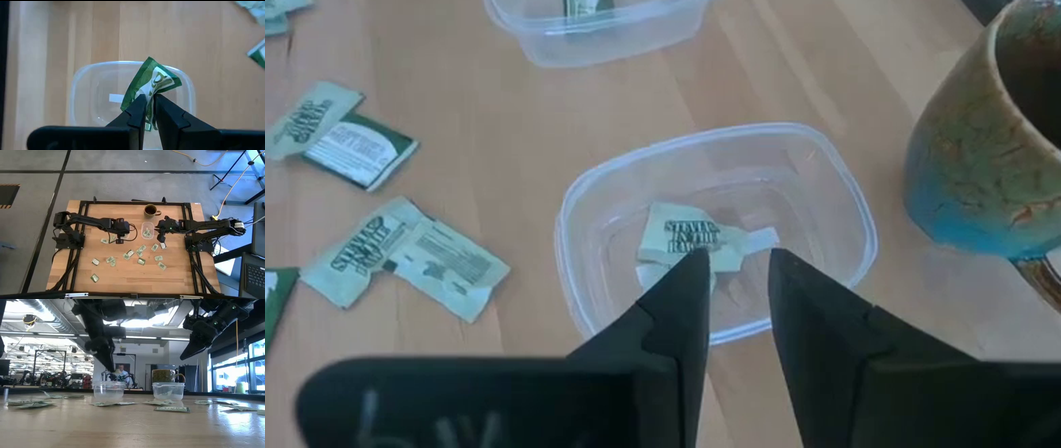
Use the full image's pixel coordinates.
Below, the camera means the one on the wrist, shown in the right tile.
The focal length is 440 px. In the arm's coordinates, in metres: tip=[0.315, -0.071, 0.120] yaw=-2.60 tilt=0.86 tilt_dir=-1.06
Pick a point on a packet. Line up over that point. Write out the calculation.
Packet: pixel (691, 237)
Going straight down, the gripper lands at: (708, 362)
Error right in the picture ≈ -0.009 m
Error up in the picture ≈ 0.063 m
Picture right, in the arm's axes = (cos(yaw), sin(yaw)) = (cos(-2.60), sin(-2.60)) = (-0.857, -0.516)
Picture up, in the arm's axes = (-sin(yaw), cos(yaw)) = (0.516, -0.857)
Move = error right × picture right + error up × picture up = -0.009 × (-0.857, -0.516) + 0.063 × (0.516, -0.857) = (0.040, -0.049) m
Target = tip + move = (0.315, -0.071) + (0.040, -0.049) = (0.355, -0.120) m
Length of the move = √(0.040² + (-0.049)²) = 0.063 m
Lined up before the move (within 0.02 m)? 0.063 ≥ 0.02, so no
